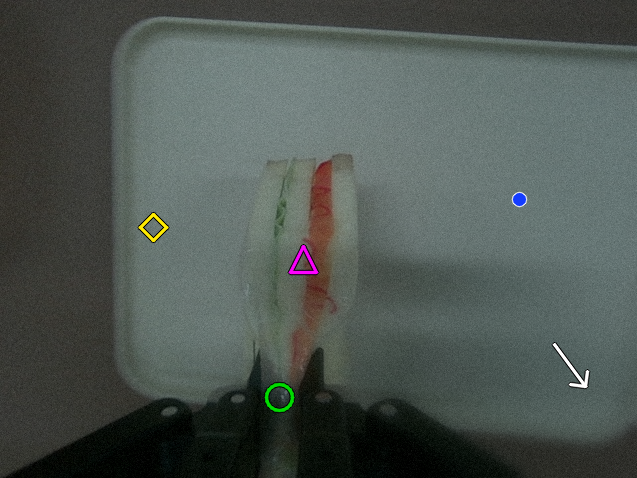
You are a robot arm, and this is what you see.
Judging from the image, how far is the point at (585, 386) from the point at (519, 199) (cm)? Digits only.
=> 14.8
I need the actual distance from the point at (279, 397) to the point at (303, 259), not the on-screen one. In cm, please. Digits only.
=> 4.9
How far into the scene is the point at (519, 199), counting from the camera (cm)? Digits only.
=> 26.3
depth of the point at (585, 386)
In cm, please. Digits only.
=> 28.1
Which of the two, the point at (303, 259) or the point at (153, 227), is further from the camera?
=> point at (153, 227)
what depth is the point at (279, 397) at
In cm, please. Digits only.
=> 12.8
